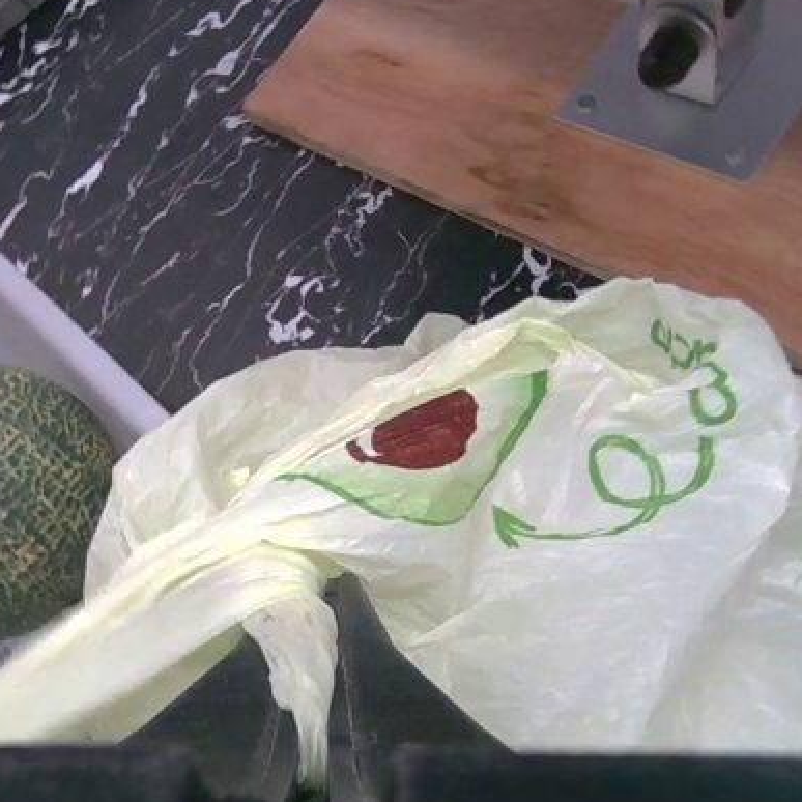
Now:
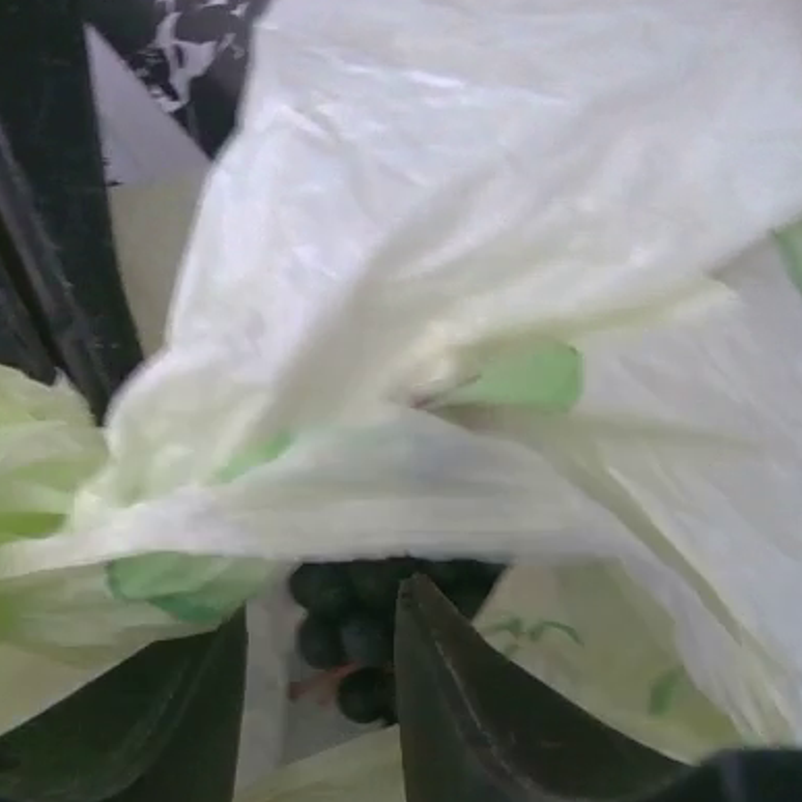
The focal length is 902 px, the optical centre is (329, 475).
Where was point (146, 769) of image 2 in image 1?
on the gripper
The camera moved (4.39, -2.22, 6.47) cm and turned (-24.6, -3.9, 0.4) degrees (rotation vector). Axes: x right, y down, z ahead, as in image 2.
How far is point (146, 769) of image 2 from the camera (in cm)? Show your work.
Same point in image 1: it moves with the camera, so can't triangulate
Depth ≈ 7.1 cm
